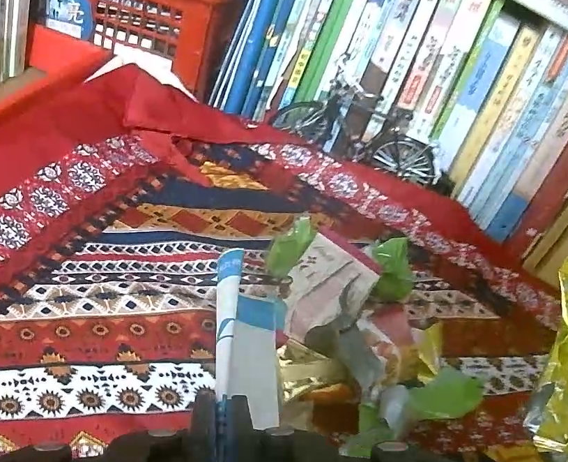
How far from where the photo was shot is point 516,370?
15.23 inches

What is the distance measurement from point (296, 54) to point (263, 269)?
0.708ft

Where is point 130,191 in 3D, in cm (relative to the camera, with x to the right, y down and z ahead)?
(-11.9, -3.2, 39.3)

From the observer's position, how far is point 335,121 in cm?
49.6

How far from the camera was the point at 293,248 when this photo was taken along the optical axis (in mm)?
358

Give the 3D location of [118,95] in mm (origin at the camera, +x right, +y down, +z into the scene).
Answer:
(-144, -124, 438)

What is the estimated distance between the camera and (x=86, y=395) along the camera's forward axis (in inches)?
10.52

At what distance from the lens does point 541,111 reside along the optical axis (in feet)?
1.45

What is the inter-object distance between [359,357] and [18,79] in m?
0.45

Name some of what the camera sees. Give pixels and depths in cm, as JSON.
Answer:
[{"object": "red crate", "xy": [136, 9], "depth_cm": 46.1}, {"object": "flat blue-and-white wrapper", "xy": [244, 345], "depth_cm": 16.2}, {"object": "model bicycle", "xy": [354, 139], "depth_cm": 50.3}]

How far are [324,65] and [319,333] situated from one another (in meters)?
0.28

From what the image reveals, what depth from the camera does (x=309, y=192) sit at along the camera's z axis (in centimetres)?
46.9

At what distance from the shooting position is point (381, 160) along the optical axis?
1.636 ft

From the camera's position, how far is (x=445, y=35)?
0.44m

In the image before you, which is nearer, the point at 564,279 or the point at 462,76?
the point at 564,279

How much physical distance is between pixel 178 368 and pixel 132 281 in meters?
0.07

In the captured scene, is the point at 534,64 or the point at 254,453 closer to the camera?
the point at 254,453

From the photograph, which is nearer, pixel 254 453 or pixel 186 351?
pixel 254 453
